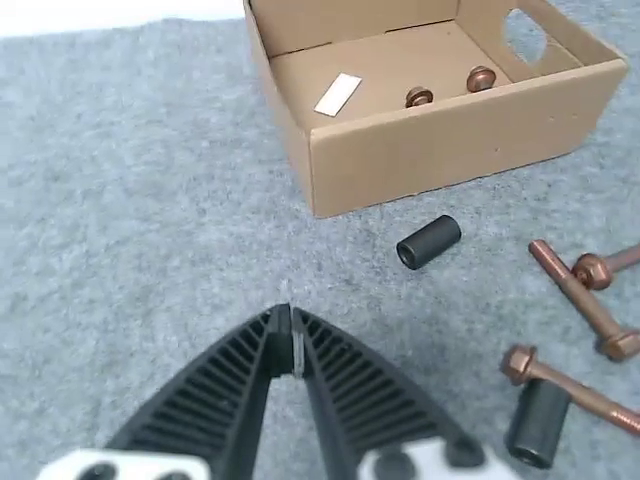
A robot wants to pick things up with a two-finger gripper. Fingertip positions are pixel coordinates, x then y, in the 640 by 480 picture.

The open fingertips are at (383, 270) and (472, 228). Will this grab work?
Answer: Yes

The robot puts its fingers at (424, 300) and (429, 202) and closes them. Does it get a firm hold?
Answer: No

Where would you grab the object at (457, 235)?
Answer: [[371, 266], [480, 227]]

